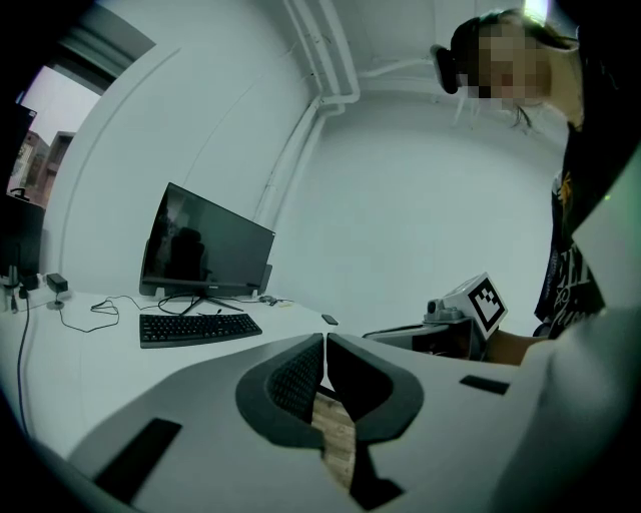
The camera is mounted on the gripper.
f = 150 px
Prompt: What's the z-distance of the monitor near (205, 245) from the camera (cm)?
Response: 54.7 cm

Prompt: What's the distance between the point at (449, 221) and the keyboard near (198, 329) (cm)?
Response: 157.6 cm

